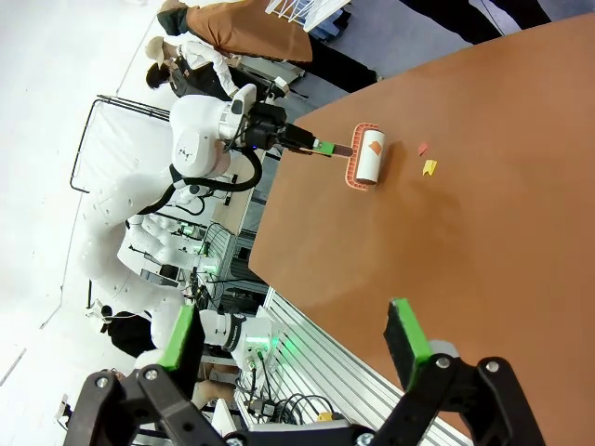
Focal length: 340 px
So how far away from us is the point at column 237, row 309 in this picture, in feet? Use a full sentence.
From where the picture was taken, the point at column 237, row 309 is about 7.6 ft away.
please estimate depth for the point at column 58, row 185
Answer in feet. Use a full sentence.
The photo places the point at column 58, row 185 at a depth of 9.6 ft.
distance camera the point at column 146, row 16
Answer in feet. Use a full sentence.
The depth of the point at column 146, row 16 is 9.6 ft.
